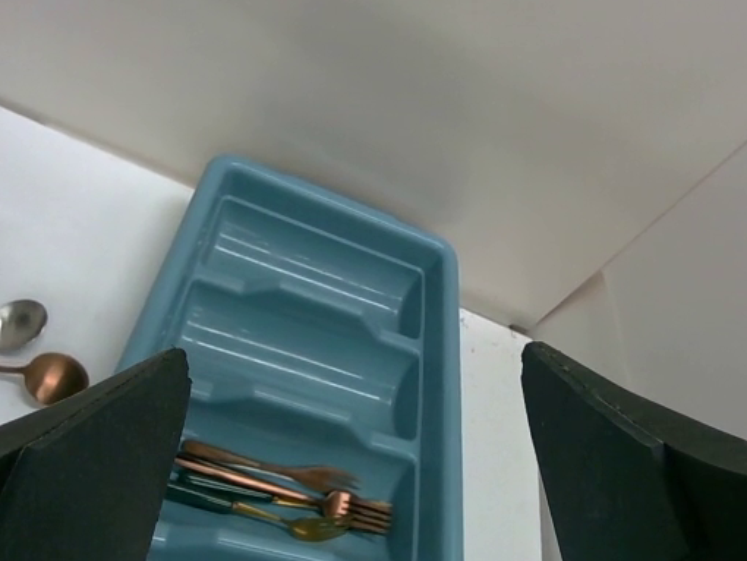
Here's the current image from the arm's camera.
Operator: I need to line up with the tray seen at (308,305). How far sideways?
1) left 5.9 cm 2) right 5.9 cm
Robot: 1) left 5.9 cm
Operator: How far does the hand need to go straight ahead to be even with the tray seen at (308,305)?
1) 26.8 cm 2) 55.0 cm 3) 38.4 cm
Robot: 1) 26.8 cm
